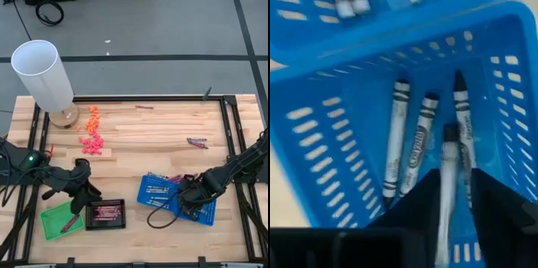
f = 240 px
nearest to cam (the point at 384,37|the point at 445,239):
point at 384,37
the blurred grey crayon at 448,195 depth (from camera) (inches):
5.7
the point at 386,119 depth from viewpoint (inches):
6.1
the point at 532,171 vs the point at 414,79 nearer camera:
point at 532,171
